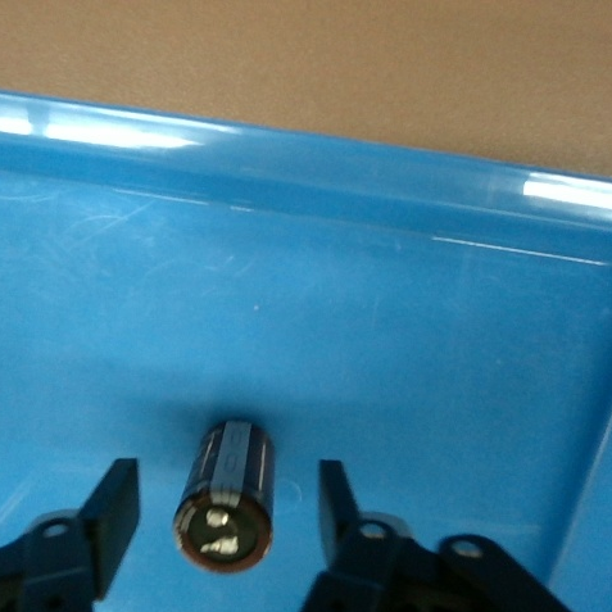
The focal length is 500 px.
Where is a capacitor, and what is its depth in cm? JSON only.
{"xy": [225, 495], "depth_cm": 14.5}
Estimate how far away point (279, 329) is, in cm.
17.9
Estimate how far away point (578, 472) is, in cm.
18.7
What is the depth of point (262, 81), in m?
0.159
